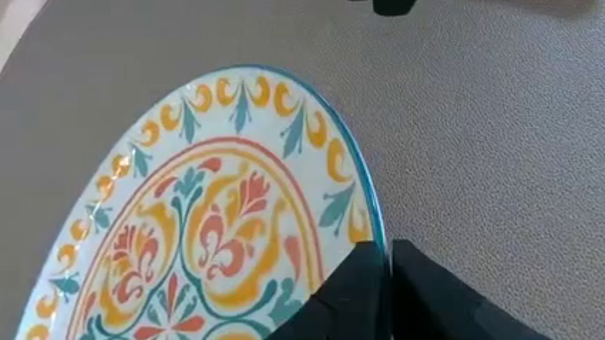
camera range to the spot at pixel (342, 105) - 9.4 inches
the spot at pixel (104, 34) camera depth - 12.2 inches
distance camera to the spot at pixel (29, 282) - 9.9 inches
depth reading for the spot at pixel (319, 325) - 2.5 inches
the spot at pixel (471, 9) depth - 9.5 inches
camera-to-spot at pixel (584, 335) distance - 6.6 inches
